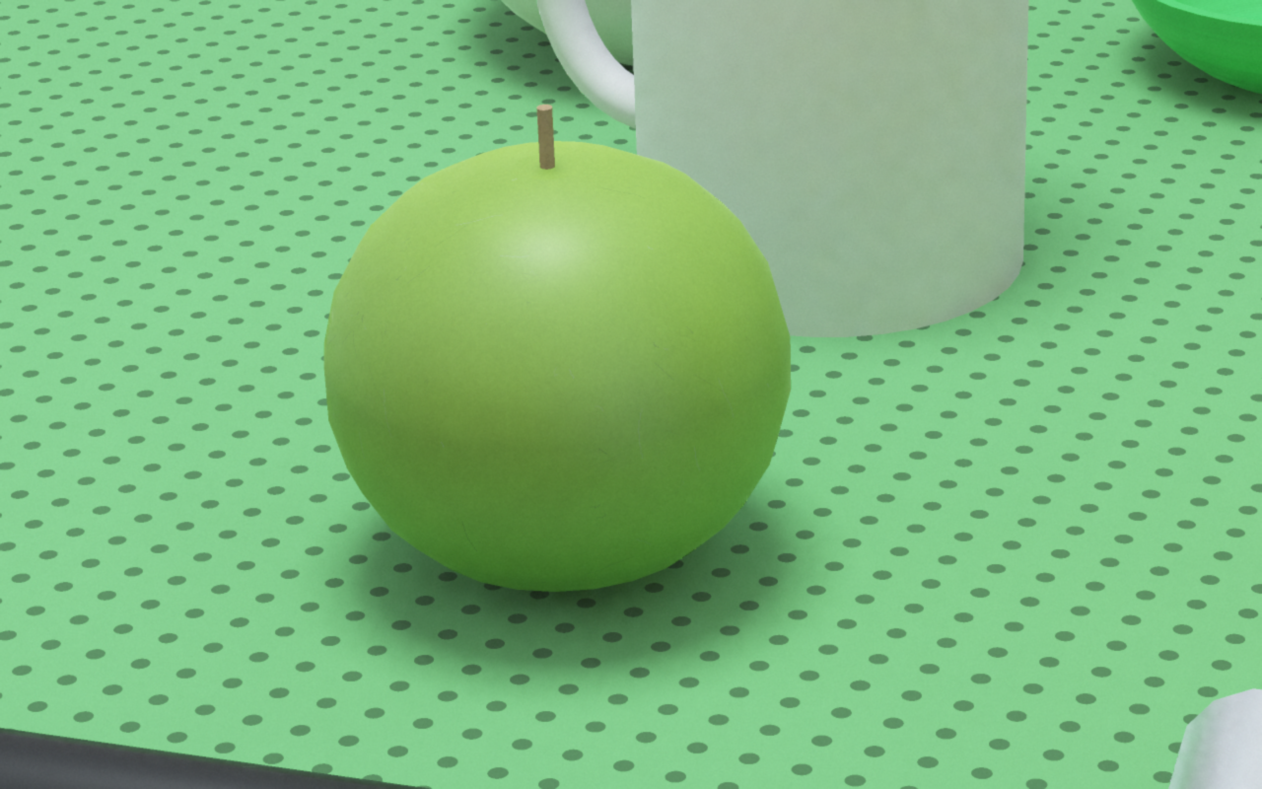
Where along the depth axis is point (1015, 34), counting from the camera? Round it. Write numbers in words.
sixty-two centimetres
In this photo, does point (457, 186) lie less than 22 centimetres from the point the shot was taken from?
no
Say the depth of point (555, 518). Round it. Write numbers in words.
fifty-one centimetres
